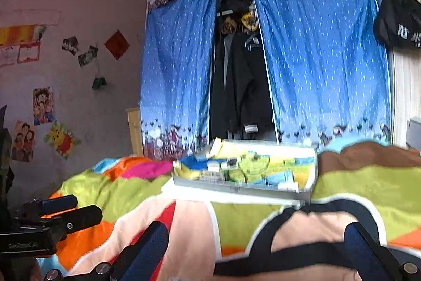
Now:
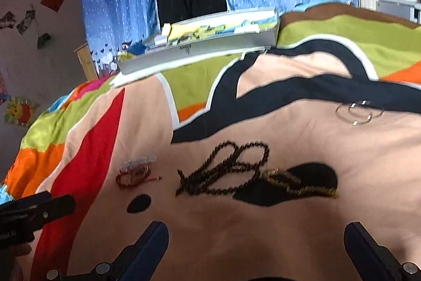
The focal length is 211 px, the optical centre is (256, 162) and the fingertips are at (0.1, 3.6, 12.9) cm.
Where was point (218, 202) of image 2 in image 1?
out of view
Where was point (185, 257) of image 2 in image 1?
out of view
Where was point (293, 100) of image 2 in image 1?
[315, 263]
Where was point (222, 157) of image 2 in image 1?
out of view
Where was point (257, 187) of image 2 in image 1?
out of view
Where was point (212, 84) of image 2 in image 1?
[253, 233]
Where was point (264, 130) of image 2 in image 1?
out of view
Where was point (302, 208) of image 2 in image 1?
out of view
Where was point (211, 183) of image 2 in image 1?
out of view
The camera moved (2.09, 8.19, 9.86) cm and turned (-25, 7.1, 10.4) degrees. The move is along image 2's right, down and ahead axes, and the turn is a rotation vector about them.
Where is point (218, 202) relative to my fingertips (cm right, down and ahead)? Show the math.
Same point in image 1: out of view, so can't triangulate
Depth by eye: about 19.3 cm
Right of the camera = (x - centre x) * depth / focal length = (218 - 256) * 19.3 / 211 = -3.5 cm
Down from the camera = (y - centre y) * depth / focal length = (202 - 162) * 19.3 / 211 = 3.7 cm
Offset = (right, down, depth) - fingertips = (-3.5, 3.7, 19.3) - (0.1, 3.6, 12.9) = (-3.6, 0.1, 6.4) cm
Between the fingers? no
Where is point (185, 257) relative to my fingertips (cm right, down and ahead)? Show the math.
Same point in image 1: out of view, so can't triangulate
Depth by eye: about 14.2 cm
Right of the camera: about -5.4 cm
Down from the camera: about 7.2 cm
Offset = (right, down, depth) - fingertips = (-5.4, 7.2, 14.2) - (0.1, 3.6, 12.9) = (-5.5, 3.6, 1.3) cm
Between the fingers? no
